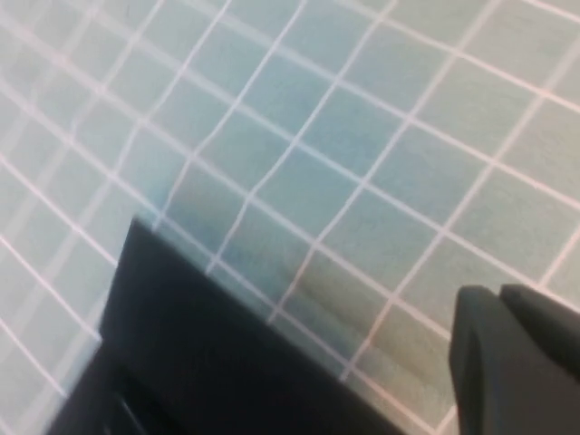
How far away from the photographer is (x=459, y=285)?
28.4cm

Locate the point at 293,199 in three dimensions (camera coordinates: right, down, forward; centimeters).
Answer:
(0.3, -1.8, 33.8)

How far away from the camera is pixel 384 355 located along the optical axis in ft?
0.948

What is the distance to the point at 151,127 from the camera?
15.80 inches

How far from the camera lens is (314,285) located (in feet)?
1.037

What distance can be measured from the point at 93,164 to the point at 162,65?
90 millimetres

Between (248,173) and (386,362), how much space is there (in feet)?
0.485

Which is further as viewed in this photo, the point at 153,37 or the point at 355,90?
the point at 153,37

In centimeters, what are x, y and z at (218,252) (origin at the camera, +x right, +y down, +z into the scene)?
(-4.4, 1.5, 34.9)

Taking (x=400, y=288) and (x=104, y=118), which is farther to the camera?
(x=104, y=118)

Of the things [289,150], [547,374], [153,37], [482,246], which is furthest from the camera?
[153,37]

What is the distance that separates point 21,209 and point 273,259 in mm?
226

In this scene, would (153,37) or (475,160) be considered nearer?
(475,160)

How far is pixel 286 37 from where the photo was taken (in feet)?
1.232

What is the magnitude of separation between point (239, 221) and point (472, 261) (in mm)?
143

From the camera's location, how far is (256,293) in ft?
1.085

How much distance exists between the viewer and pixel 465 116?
0.309m

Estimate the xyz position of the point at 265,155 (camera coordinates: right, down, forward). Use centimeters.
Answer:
(-1.5, -4.8, 35.5)

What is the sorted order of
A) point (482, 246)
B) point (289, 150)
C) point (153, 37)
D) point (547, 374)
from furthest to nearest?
point (153, 37) > point (289, 150) > point (482, 246) > point (547, 374)

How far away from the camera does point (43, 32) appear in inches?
18.92

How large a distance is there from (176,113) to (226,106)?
0.041 meters

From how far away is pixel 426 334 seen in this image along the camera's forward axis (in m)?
0.284

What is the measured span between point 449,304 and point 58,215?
11.46 inches
